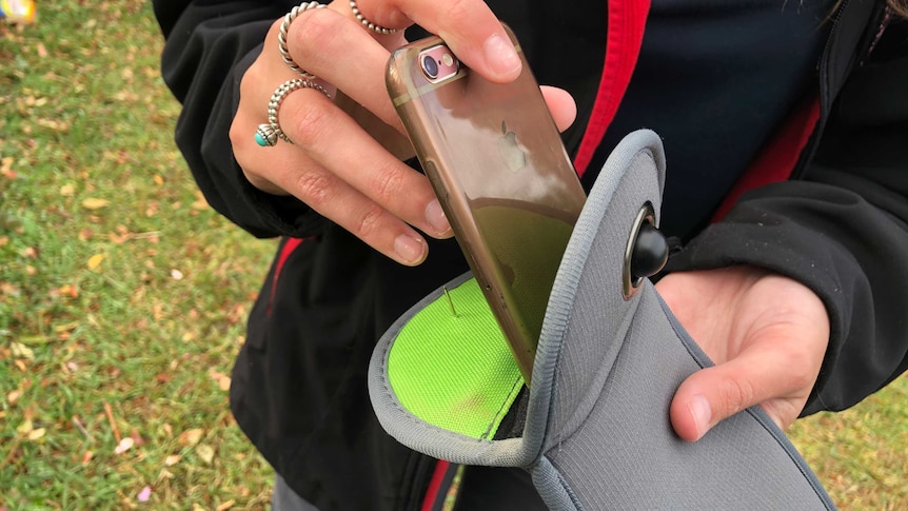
The twisted band ring at <273, 105> lies at a distance from the smartphone at <493, 178> of about 80 millimeters.
The surface at <802, 97> lies at a distance from the surface at <498, 428> of about 262 millimeters.
The surface at <664, 77> lies at a distance from the surface at <861, 30> of about 94 millimeters.
